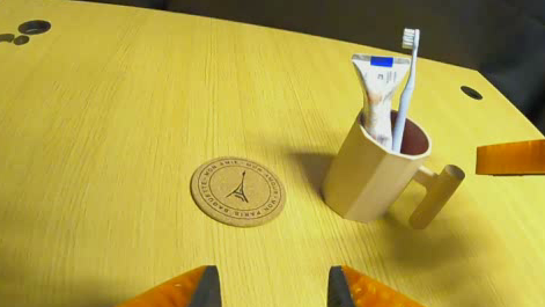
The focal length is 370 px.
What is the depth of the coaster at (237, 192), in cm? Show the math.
Physical size ≈ 9.0 cm
Opposite edges: (190, 192), (285, 192)
Size in the image = 285 - 190 = 95 px
Depth = focal length * physical size / size in the image = 370 * 9.0 / 95 = 35.1 cm
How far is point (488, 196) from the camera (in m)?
0.424
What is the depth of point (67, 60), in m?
0.425
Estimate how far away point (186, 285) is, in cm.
12.8
